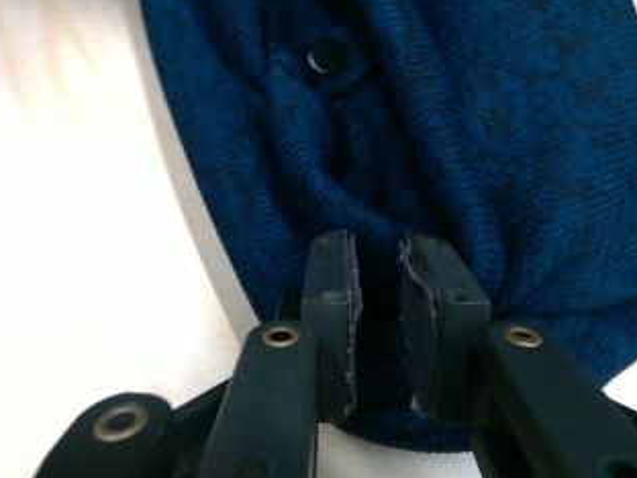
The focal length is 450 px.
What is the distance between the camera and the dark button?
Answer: about 4.5 in
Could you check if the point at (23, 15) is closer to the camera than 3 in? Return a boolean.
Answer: false
